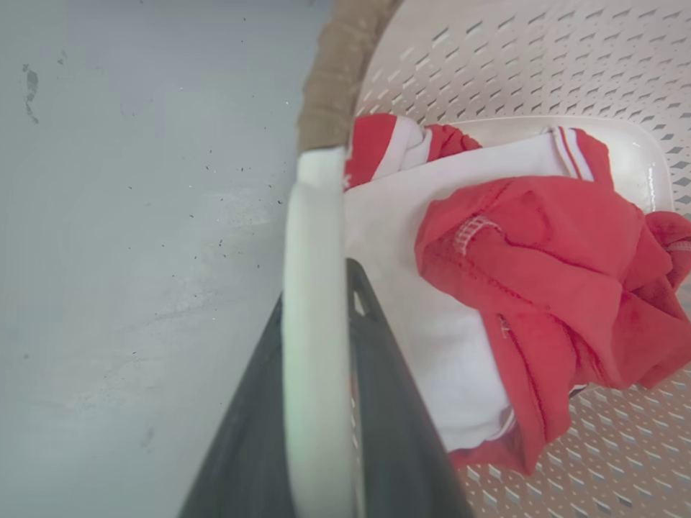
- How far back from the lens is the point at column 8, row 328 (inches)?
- 8.2 inches
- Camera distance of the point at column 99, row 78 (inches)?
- 8.2 inches
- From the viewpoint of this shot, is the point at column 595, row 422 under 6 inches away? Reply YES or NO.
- NO
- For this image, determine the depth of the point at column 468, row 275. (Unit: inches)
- 6.1 inches
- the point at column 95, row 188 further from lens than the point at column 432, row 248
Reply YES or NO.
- YES
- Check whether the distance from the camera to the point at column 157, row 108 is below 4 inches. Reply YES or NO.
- NO
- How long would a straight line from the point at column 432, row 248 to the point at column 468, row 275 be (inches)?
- 0.7 inches
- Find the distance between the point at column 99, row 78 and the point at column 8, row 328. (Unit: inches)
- 6.5 inches
